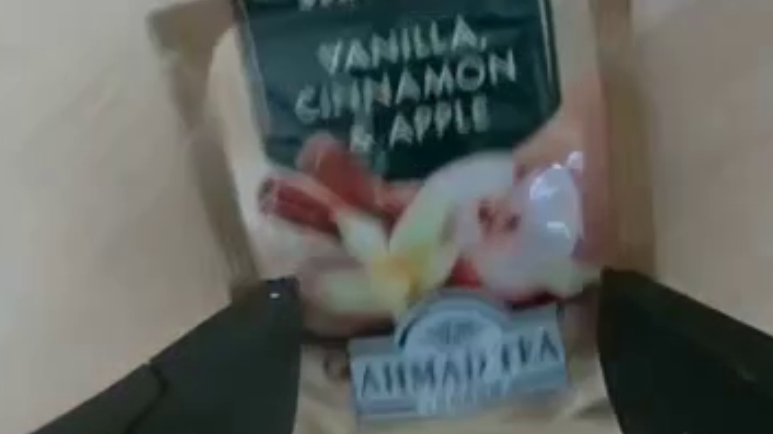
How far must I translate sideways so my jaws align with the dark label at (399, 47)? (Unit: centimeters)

left 0.7 centimeters

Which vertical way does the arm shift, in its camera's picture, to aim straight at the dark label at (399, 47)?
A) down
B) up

B) up

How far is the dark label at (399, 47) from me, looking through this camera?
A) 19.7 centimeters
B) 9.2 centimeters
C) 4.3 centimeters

B) 9.2 centimeters

